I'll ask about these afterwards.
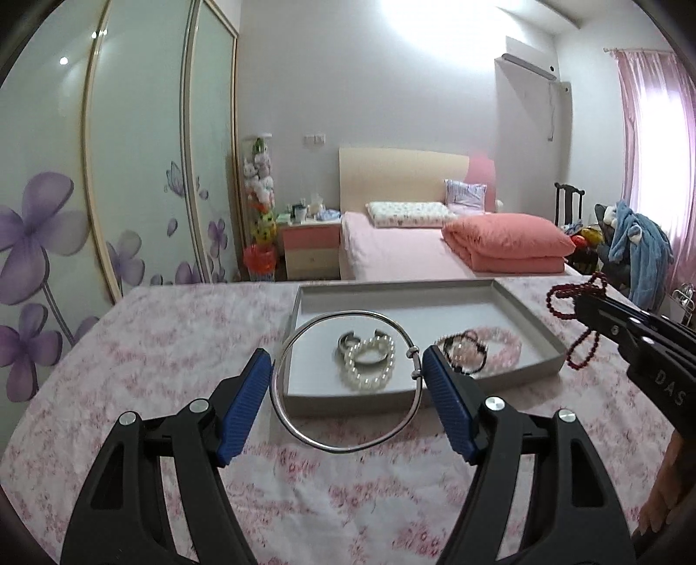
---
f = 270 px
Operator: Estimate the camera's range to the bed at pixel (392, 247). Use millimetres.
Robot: 1524
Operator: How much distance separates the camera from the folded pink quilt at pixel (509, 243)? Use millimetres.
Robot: 1153
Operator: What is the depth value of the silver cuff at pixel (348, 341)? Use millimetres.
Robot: 325
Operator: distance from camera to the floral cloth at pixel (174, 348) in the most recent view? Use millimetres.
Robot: 304
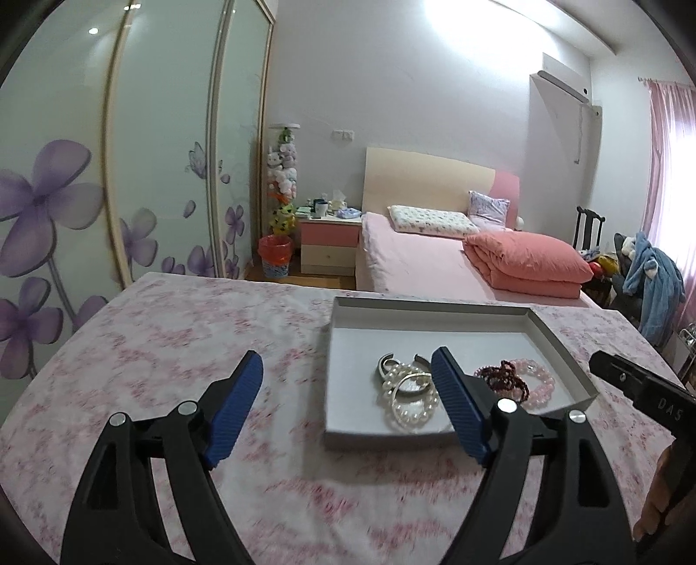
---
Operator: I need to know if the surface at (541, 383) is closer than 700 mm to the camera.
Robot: yes
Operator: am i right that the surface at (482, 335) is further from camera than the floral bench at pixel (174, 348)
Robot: yes
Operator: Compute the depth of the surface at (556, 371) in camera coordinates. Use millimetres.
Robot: 280
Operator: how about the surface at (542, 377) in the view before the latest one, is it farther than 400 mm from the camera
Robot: no
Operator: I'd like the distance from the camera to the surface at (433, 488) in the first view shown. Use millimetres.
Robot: 157
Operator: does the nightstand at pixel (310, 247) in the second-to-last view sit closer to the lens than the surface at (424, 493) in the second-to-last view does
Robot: no
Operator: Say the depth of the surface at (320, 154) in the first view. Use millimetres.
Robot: 2071
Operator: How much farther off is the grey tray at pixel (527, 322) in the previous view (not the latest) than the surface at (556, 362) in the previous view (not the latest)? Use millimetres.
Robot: 91
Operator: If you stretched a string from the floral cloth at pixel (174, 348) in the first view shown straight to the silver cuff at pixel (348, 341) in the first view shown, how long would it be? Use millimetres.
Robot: 239
